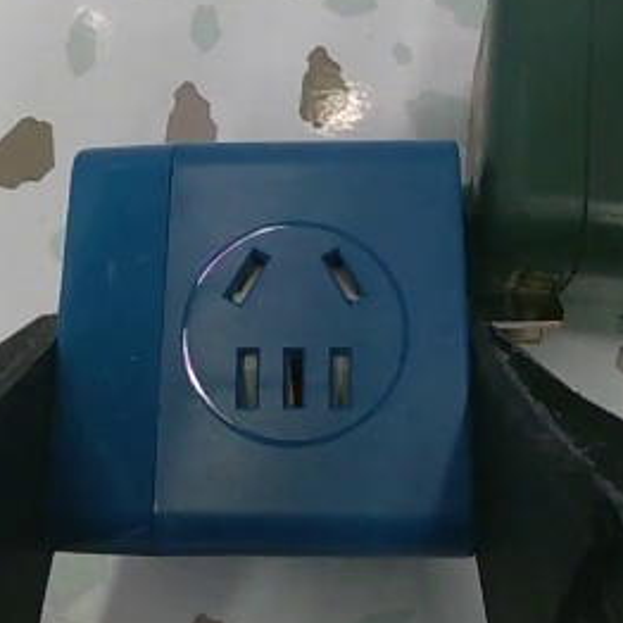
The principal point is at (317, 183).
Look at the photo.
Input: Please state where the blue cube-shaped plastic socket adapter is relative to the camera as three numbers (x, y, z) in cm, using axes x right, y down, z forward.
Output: -0.7, 2.0, 12.9
